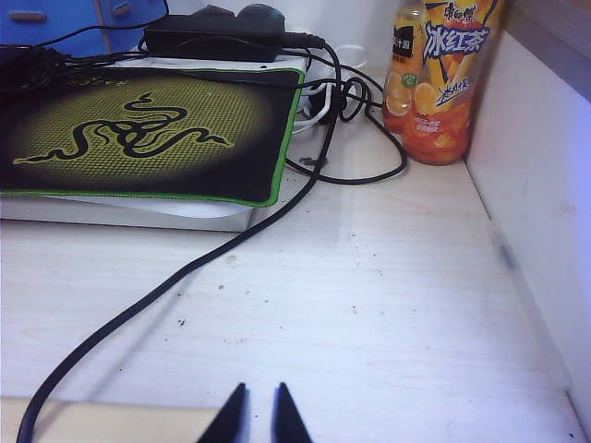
A string stretched from pixel column 485, row 296 to pixel column 270, row 281 would measure 14.7 cm.
The distance from the camera to pixel column 485, row 296 is 28.6 cm.
The Euclidean distance from pixel column 23, row 126 to pixel column 39, row 349 measures 19.8 cm.
Between pixel column 112, row 104 and pixel column 516, row 411, the distance is 38.7 cm.
